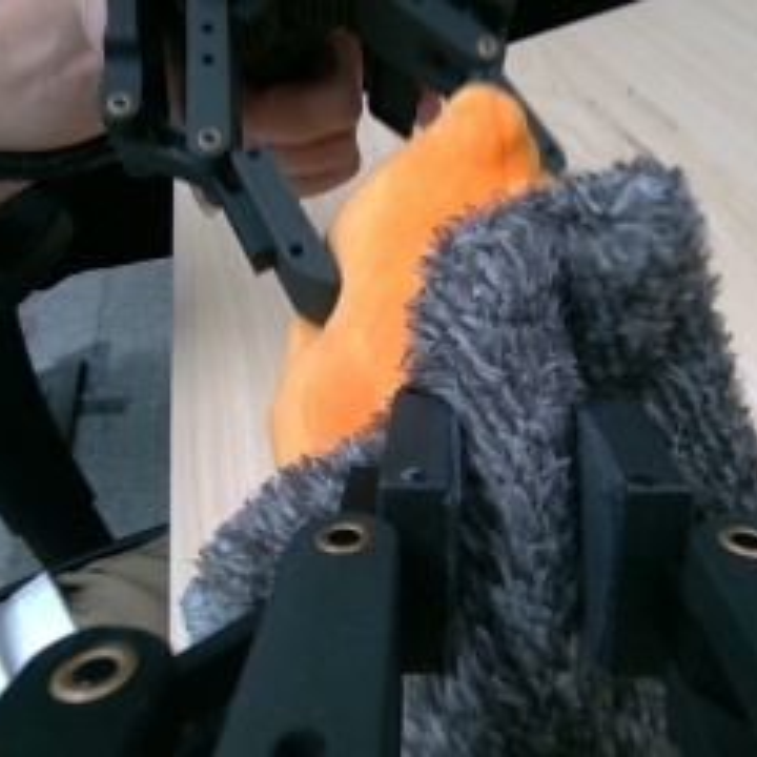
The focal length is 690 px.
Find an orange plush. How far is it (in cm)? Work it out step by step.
Position in the image: (468, 165)
Edge pixels: (272, 434), (513, 99)
Size in pixels = √((513 − 272)² + (434 − 99)²) = 413 px
Physical size ≈ 9.0 cm
Depth = focal length × physical size / size in pixels = 690 × 9.0 / 413 = 15.0 cm
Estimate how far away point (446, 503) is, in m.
0.069
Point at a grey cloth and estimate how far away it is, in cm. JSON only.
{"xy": [563, 310], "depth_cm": 8.4}
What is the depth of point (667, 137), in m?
0.370
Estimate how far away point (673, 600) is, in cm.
7.0
